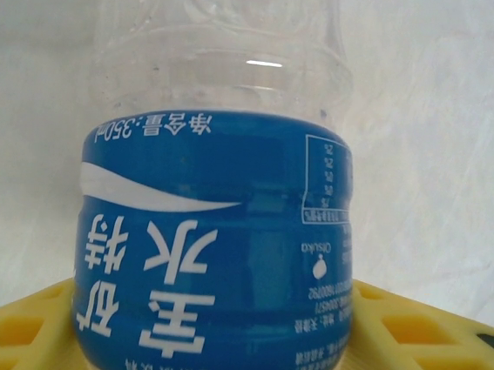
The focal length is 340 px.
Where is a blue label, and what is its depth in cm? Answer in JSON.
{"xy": [213, 245], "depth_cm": 6.2}
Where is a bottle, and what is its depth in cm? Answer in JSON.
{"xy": [212, 273], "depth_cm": 6.1}
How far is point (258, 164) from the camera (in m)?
0.064
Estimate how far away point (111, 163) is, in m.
0.069
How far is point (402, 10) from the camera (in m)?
0.159
